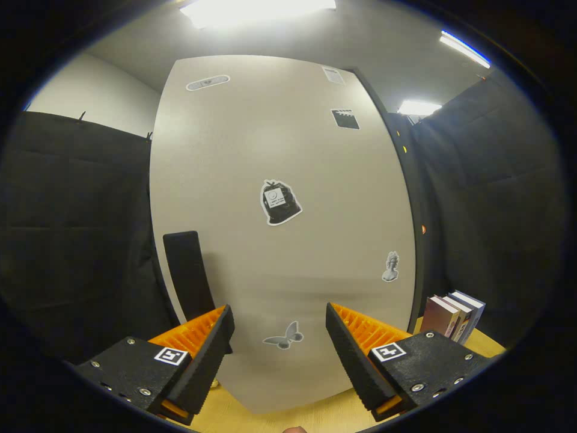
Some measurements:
[request] Find the distance between the spot at column 380, row 115 and the camera. Round it.
[reply] 28 cm
[request] Compared with the spot at column 189, row 346, is the spot at column 140, row 156 closer to the camera?
[reply] No
[request] From where this photo was taken, how far away is the spot at column 388, row 147? Round it.
[reply] 28 cm
[request] Could you estimate how far the spot at column 128, row 263 is from the camera? Round it.
[reply] 69 cm
[request] what is distance of the spot at column 380, row 213 to the camera
Round it.
[reply] 26 cm
[request] Looking at this photo, what's the depth of the spot at column 360, row 229? Round it.
[reply] 25 cm
